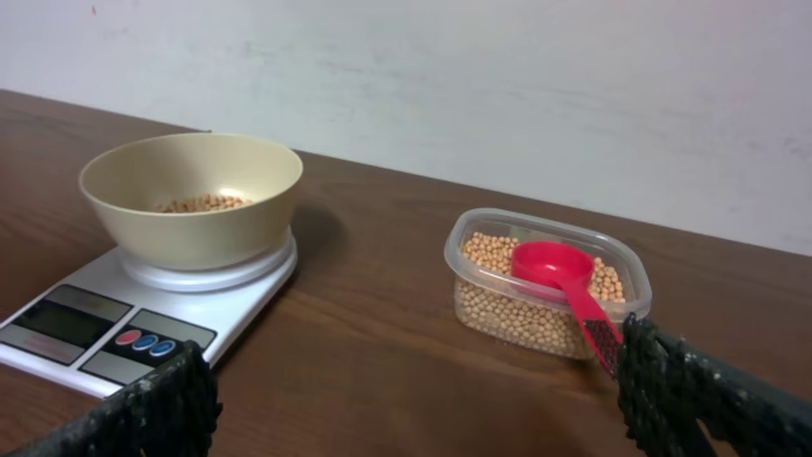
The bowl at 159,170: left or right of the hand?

left

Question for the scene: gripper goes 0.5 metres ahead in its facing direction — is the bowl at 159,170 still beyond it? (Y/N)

N.

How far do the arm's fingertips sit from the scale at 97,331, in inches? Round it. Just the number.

11

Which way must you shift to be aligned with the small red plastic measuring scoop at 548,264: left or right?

right

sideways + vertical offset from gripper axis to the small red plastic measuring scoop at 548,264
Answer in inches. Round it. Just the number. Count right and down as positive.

5, 4

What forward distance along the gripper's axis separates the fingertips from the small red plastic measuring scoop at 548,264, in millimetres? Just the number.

227

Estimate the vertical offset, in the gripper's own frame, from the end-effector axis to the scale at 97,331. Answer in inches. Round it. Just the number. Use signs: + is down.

5

